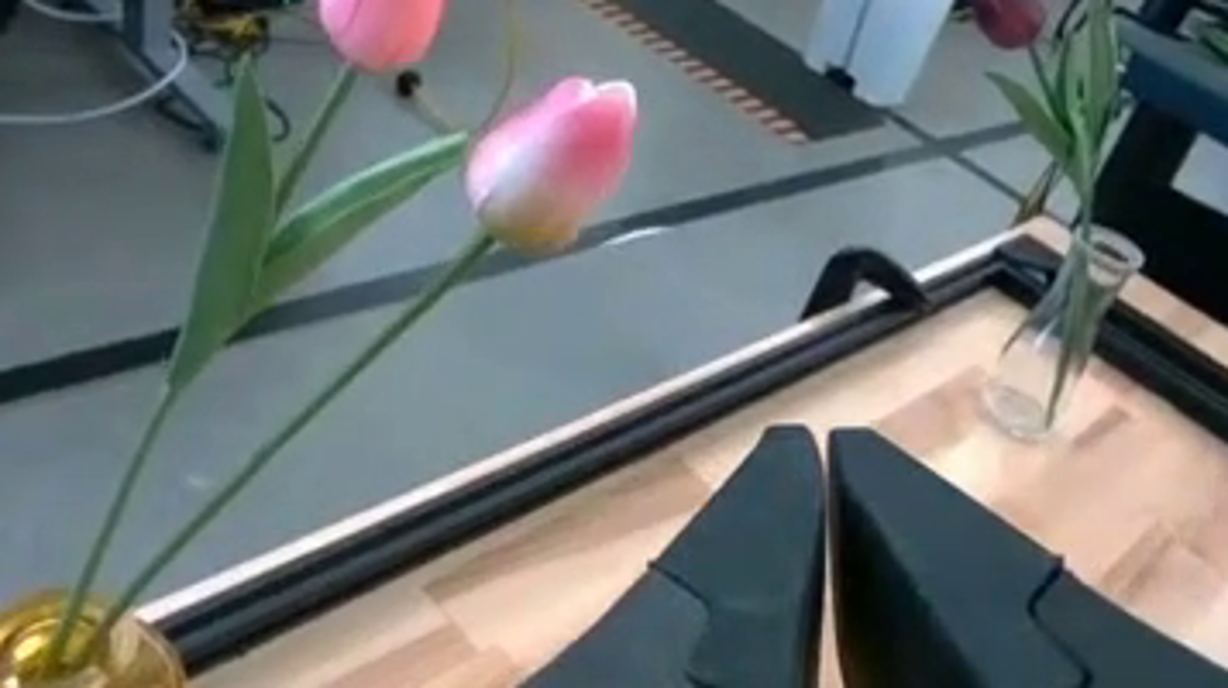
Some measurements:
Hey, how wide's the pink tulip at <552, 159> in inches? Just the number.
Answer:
1.1
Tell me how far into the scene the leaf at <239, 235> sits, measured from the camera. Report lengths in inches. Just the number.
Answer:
12.0
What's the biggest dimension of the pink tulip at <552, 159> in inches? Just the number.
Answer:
1.8
